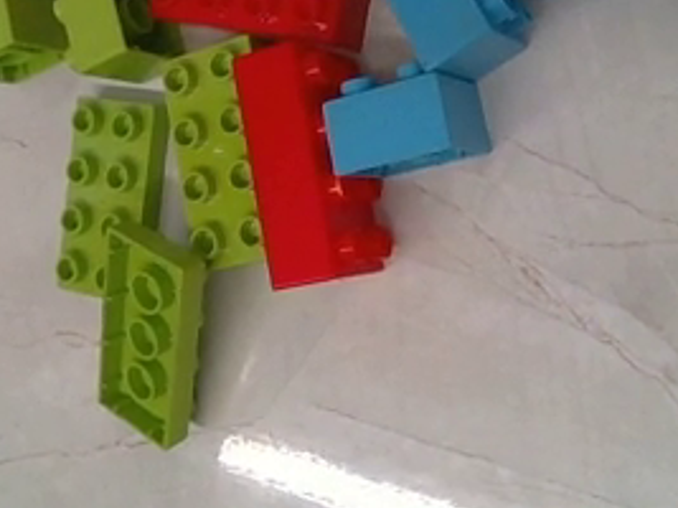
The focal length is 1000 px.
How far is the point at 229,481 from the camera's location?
0.309m

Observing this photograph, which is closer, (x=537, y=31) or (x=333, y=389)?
(x=537, y=31)

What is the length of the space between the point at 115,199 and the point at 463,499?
13.8 cm

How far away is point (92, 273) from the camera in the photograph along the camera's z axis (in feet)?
1.027

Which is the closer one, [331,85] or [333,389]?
[331,85]

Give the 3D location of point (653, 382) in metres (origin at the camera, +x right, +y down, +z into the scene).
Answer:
(0.077, 0.031, 0.253)

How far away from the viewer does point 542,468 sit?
0.875 feet

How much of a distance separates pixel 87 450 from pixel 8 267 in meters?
0.070

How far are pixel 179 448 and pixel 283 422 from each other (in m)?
0.039

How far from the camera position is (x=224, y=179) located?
0.283 m

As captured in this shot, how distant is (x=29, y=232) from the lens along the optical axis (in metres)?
0.341

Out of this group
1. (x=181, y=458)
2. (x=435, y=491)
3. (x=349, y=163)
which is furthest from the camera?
(x=181, y=458)

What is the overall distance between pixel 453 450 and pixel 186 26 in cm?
14.8

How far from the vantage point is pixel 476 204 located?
27.0cm

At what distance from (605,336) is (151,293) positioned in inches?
5.06

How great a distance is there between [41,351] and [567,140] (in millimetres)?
191

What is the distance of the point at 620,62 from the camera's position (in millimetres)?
252

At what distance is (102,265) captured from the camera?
12.30 inches

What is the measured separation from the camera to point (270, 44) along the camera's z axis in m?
0.283

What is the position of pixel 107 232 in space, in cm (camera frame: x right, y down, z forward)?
(-6.8, -0.6, 28.9)

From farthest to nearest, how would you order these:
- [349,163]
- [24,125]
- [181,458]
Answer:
[24,125]
[181,458]
[349,163]

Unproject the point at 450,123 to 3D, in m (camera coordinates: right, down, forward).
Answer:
(0.027, -0.032, 0.243)

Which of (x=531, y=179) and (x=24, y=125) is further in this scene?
(x=24, y=125)
